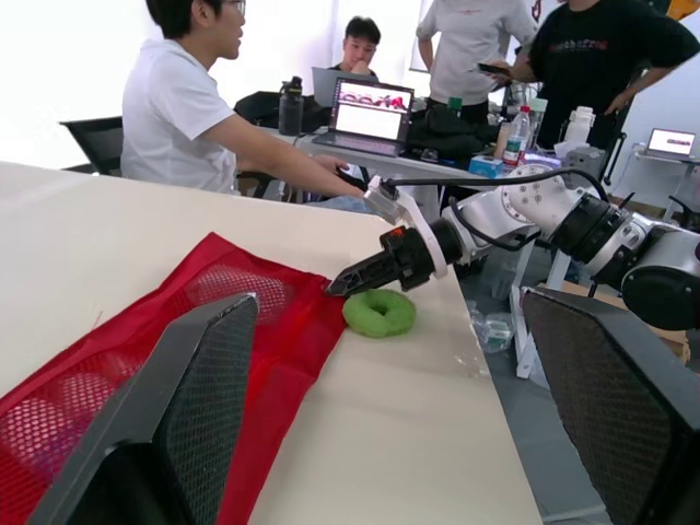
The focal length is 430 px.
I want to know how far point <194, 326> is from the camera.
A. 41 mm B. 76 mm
B
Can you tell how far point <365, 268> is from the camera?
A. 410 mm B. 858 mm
A
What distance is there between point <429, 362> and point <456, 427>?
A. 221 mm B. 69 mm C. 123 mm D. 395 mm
B
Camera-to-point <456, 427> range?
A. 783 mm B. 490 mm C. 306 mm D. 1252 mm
C
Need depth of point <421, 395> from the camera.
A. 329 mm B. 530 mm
A
